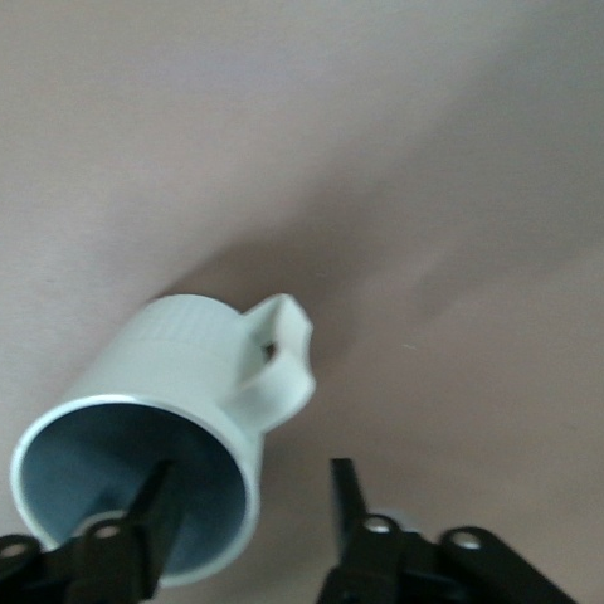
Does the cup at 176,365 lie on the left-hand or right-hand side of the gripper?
left
